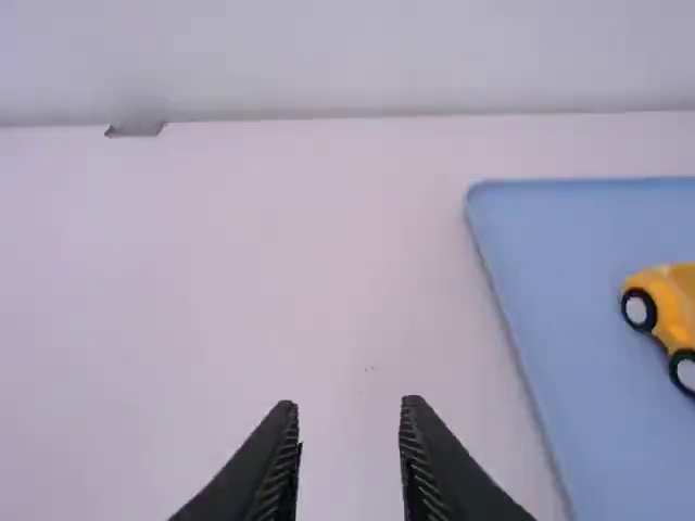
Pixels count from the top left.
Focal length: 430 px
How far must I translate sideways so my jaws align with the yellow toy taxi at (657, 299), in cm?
19 cm to the right
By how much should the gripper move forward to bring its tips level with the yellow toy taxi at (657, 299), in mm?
157 mm
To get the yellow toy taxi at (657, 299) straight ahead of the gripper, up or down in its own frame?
down
